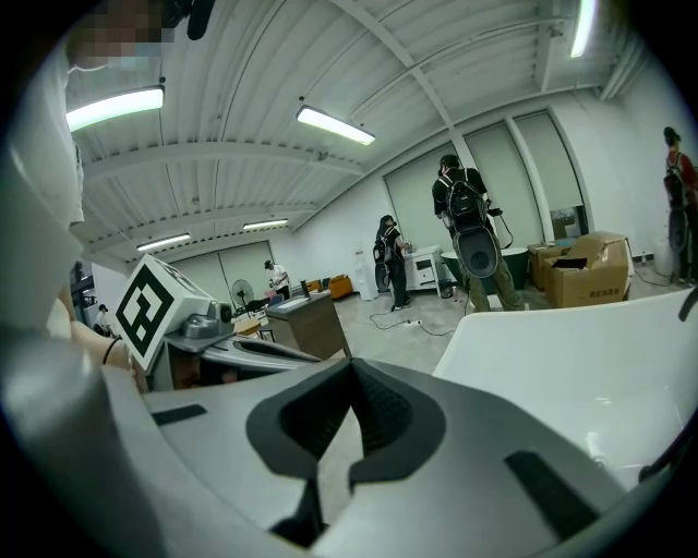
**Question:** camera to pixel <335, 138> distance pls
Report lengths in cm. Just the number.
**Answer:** 226

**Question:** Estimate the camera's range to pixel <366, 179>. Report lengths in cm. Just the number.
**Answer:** 367

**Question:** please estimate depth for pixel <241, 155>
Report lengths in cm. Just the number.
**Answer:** 167

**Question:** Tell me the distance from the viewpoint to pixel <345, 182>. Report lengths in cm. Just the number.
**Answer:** 385

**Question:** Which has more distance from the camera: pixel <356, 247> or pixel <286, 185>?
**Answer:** pixel <356, 247>

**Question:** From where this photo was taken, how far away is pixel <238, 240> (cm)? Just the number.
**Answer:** 486

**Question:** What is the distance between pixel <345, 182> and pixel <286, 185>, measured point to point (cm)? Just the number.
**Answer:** 147

